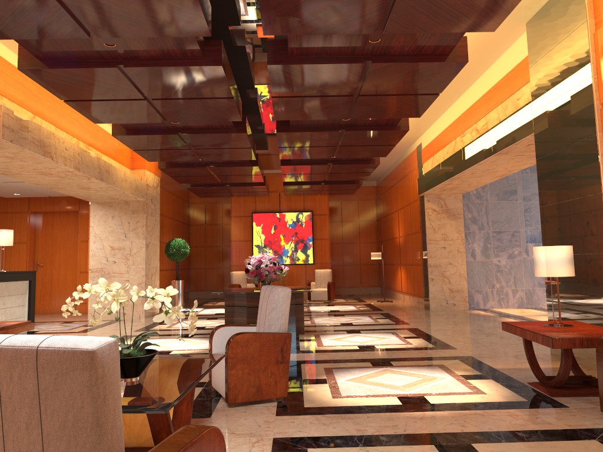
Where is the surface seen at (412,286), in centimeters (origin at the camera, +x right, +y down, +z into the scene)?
(292, 215, 1374)

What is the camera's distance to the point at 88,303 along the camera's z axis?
476 inches

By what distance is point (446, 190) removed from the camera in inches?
465

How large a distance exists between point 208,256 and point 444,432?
16.2 meters

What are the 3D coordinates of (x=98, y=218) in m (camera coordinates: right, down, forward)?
(-4.78, 0.32, 12.30)

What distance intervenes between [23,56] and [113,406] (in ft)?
17.0

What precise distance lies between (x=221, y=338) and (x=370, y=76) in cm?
332

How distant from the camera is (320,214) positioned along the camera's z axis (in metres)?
17.1

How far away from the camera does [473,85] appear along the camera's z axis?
8989 mm

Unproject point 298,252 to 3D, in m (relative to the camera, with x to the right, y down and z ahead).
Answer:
(-0.10, 1.55, 16.91)

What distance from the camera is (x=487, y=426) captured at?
3657 mm

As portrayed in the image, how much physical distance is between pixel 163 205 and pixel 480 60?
10301 millimetres

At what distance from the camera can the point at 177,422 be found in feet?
11.1

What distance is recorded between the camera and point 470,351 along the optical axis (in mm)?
6687

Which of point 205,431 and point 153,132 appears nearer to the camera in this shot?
point 205,431

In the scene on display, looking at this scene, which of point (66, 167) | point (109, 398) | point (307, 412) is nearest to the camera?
point (109, 398)

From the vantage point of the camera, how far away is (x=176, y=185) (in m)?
17.3

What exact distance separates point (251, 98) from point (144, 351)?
22.7 ft

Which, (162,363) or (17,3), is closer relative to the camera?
(162,363)

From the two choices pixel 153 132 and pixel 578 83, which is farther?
pixel 153 132

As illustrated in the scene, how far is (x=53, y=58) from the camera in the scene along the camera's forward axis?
550 centimetres

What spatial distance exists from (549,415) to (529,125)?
13.0 feet

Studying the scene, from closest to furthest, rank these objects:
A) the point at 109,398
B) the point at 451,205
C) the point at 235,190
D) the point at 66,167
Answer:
the point at 109,398, the point at 66,167, the point at 451,205, the point at 235,190
